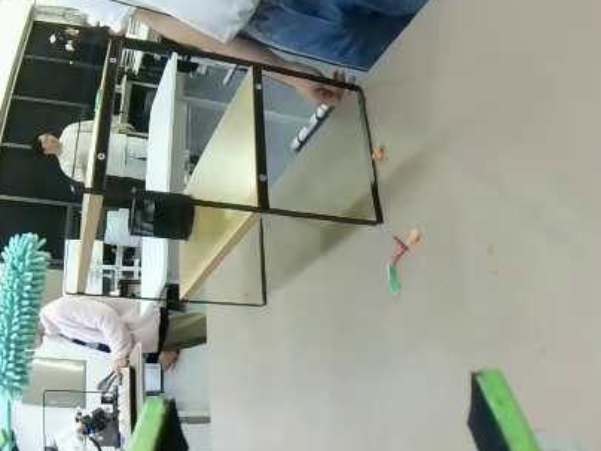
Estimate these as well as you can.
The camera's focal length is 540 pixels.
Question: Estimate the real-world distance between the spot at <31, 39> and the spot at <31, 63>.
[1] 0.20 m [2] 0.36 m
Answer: [2] 0.36 m

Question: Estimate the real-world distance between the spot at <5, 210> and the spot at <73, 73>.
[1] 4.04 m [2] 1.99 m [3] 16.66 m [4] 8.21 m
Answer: [2] 1.99 m

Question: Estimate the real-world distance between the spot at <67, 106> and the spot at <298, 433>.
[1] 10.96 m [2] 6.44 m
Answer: [2] 6.44 m

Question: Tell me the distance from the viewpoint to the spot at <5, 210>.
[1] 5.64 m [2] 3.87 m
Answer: [1] 5.64 m

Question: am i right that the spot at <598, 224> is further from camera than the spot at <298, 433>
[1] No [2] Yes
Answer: [1] No

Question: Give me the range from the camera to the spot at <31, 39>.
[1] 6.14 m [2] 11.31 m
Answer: [1] 6.14 m

